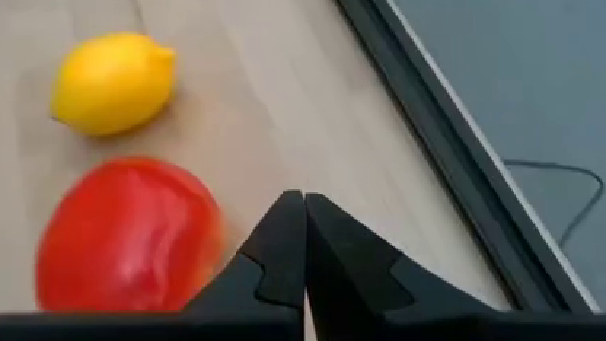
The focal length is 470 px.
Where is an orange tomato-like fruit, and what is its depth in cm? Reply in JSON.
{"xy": [131, 247], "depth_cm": 17.8}
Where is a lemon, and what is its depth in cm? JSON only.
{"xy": [111, 93], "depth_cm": 23.8}
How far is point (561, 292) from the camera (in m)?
0.178
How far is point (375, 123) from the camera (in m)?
0.243
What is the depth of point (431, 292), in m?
0.063
